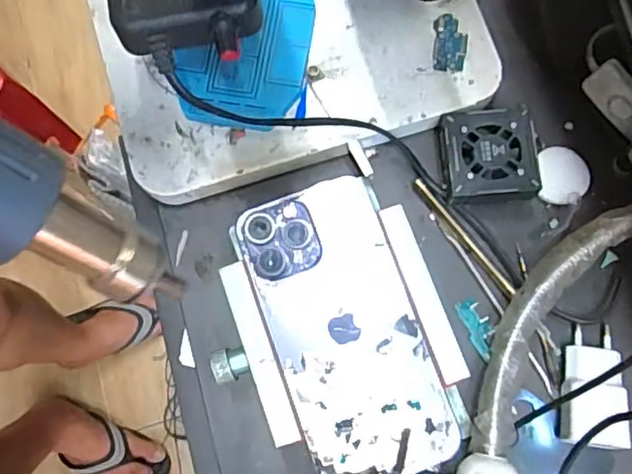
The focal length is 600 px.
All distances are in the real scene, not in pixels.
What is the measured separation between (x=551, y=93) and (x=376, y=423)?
0.258 metres

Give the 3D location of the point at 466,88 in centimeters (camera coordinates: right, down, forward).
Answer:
(9.9, -9.8, 39.1)

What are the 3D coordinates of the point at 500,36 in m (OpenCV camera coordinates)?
(0.131, -0.142, 0.423)

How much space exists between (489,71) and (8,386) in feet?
3.610

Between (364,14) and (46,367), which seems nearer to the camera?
(364,14)

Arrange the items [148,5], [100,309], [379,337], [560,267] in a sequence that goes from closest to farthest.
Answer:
[148,5], [379,337], [560,267], [100,309]

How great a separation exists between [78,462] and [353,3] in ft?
3.125

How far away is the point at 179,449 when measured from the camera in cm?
110.7

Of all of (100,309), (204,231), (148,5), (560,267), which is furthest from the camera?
(100,309)

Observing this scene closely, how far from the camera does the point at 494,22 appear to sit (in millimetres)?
427

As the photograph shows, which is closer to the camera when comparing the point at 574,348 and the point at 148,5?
the point at 148,5

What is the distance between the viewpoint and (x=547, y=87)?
1.354 feet

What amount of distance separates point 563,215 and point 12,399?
3.604ft

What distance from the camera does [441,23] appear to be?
397mm

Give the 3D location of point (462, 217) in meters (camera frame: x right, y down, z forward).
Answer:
(0.097, -0.013, 0.395)

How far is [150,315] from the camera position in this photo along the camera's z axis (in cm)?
110.9

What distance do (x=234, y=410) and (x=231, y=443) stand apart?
0.021 m

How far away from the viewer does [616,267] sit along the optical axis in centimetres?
39.0

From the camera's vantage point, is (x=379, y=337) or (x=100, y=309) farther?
(x=100, y=309)

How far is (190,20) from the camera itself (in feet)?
0.948

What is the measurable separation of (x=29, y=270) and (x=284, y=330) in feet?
3.103

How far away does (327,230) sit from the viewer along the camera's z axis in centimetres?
33.0

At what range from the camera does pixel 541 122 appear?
1.337 ft
